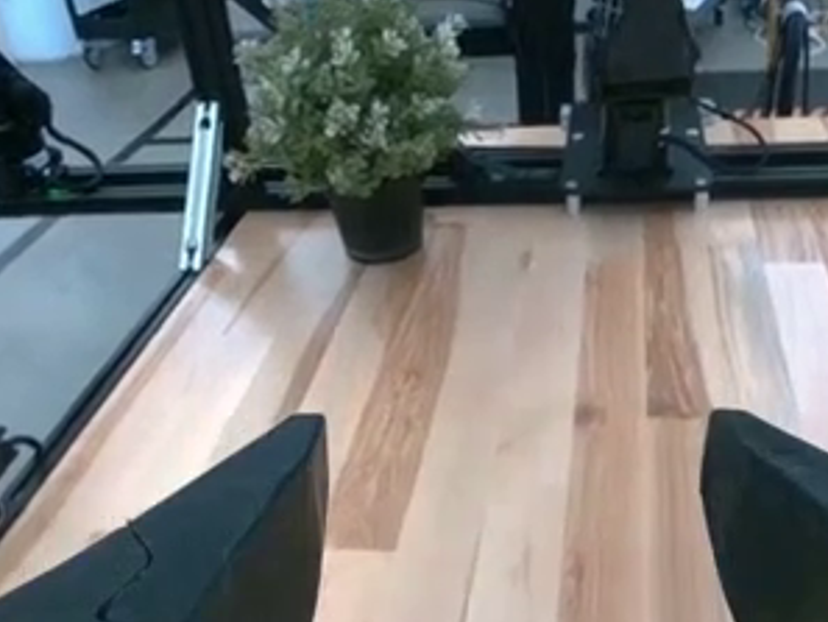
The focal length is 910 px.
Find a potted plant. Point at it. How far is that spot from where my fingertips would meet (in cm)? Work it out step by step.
Where the fingertips would meet: pixel (522, 449), depth ≈ 10.9 cm
Potted plant: pixel (352, 73), depth ≈ 62.5 cm
Forward = object depth - fingertip depth = 62.5 - 10.9 = 51.6 cm
Right of the fingertips ≈ -6.8 cm
Down from the fingertips ≈ -17.2 cm
Total distance = √(forward² + right² + down²) = √(51.6² + (-6.8)² + (-17.2)²) = 54.8 cm
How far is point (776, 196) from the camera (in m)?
0.770
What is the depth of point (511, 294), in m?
0.687
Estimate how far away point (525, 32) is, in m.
1.137
